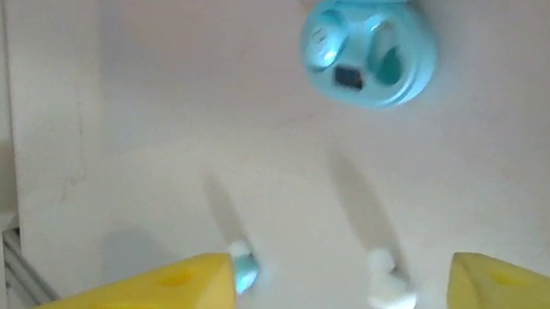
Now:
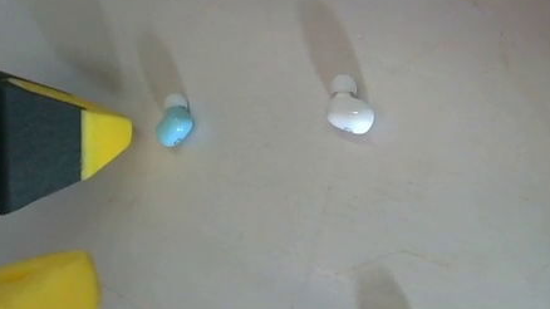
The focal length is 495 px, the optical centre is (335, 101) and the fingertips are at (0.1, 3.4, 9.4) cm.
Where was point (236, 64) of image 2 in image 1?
[284, 216]
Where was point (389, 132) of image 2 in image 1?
out of view
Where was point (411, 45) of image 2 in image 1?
[444, 218]
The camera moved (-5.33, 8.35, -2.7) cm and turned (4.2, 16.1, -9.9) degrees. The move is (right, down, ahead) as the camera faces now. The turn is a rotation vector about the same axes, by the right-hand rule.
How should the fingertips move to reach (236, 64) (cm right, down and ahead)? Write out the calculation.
In image 1: (284, 216)
Lens distortion: small
Corrected for the turn = (284, 216) rotated by (-4.2, -16.1, 9.9) degrees = (108, 241)
Disparity in y = 241 − 64 = 177 px
Pixels from centre = 241 − 101 = 140 px
Depth = (focal length × move down − pixels from centre × move ahead) / disparity = (495 × 8.35 − 140 × (-2.7)) / 177 = (4133.25 − (-378)) / 177 = 4511.25 / 177 = 25.5 cm
Right of the camera = (x − centre x) × depth / focal length = (236 − 335) × 25.5 / 495 = -5.1 cm
Down from the camera = (y − centre y) × depth / focal length = (64 − 101) × 25.5 / 495 = -1.9 cm
Offset = (right, down, depth) − fingertips = (-5.1, -1.9, 25.5) − (0.1, 3.4, 9.4) = (-5.2, -5.3, 16.1) cm
If I closed now, would that point be between the fingertips? no
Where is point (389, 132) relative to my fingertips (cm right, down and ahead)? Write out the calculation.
In image 1: out of view, so can't triangulate
Estimated depth ≈ 21.5 cm
Right of the camera = (x − centre x) × depth / focal length = (389 − 335) × 21.5 / 495 = 2.3 cm
Down from the camera = (y − centre y) × depth / focal length = (132 − 101) × 21.5 / 495 = 1.3 cm
Offset = (right, down, depth) − fingertips = (2.3, 1.3, 21.5) − (0.1, 3.4, 9.4) = (2.2, -2.1, 12.1) cm
If I closed now, would that point be between the fingertips? no
